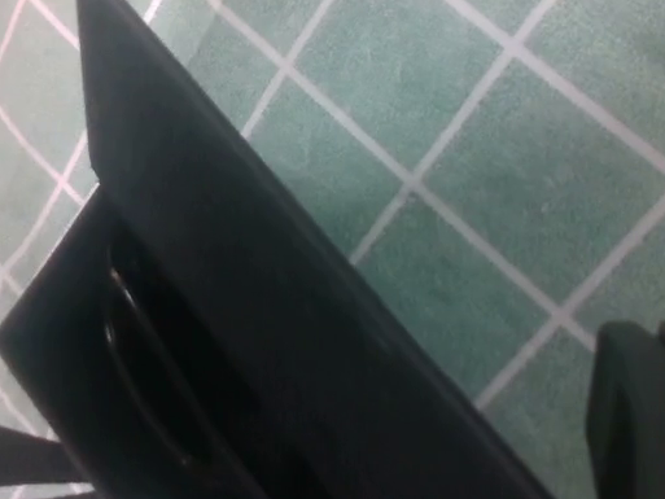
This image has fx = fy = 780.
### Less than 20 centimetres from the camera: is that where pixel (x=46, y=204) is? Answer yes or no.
no

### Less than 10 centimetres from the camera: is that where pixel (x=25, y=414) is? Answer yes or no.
no

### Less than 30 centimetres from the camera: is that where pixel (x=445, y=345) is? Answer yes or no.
yes

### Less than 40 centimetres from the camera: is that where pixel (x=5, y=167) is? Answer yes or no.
yes

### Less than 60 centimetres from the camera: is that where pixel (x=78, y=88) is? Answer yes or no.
yes

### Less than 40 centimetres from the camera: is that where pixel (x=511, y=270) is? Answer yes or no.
yes

